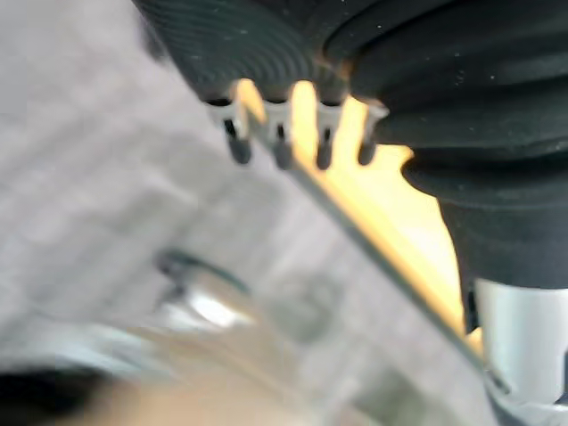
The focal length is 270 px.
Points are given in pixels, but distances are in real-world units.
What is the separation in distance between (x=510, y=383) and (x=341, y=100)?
140 millimetres

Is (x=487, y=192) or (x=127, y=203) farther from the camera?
(x=127, y=203)

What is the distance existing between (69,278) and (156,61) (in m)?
0.447

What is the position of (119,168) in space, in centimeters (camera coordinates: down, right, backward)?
(-8.2, -30.8, -52.2)

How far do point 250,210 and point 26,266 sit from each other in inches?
15.26

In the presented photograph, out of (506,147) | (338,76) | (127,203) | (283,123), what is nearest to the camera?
(506,147)

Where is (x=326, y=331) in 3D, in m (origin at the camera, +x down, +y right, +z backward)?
(0.279, 0.101, -0.627)

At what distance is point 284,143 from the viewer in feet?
0.517

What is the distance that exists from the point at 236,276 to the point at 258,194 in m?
0.184

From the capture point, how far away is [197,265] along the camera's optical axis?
542 mm

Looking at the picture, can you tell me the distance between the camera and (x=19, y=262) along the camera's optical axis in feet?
1.475

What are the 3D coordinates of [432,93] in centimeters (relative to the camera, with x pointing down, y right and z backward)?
(-2.7, 3.4, -6.2)

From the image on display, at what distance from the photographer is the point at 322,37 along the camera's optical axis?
0.238ft

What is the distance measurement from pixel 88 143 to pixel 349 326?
671 millimetres

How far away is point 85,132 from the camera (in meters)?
0.515

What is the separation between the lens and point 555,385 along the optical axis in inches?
4.35

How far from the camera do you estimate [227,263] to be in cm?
56.3

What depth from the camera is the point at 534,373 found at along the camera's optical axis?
103 mm

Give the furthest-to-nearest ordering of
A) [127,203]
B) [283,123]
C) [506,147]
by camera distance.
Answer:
1. [127,203]
2. [283,123]
3. [506,147]

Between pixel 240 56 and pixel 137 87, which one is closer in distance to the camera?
pixel 240 56

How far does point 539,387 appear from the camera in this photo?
10.2 centimetres

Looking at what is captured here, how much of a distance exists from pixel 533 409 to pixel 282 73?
0.167 m

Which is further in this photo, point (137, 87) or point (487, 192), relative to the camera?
point (137, 87)
